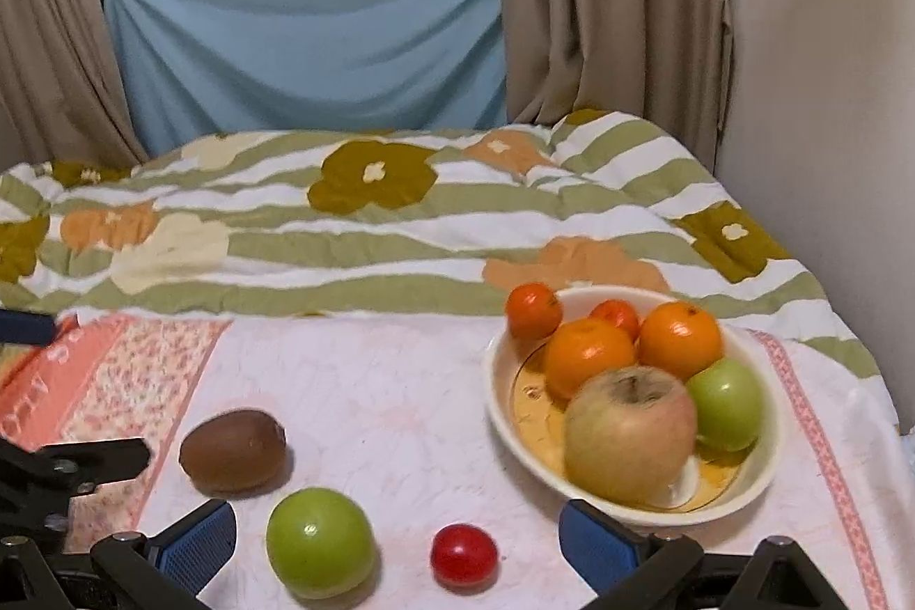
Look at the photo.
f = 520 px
From this camera angle, which side of the green apple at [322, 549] should you avoid searching to find the red cherry tomato at [464, 555]: right or left? Format: JSON
Answer: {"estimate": "left"}
If this image had been mistakenly mirrored left-to-right, on which side of the red cherry tomato at [464, 555] would the green apple appear, right or left? Format: JSON
Answer: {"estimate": "right"}
Which side edge, left or right, could the kiwi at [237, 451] reach only after the longer sideways trip? Format: JSON
Answer: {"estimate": "right"}
Should the operator aim the camera further right or left to frame the kiwi in the middle? Format: JSON
Answer: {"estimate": "left"}
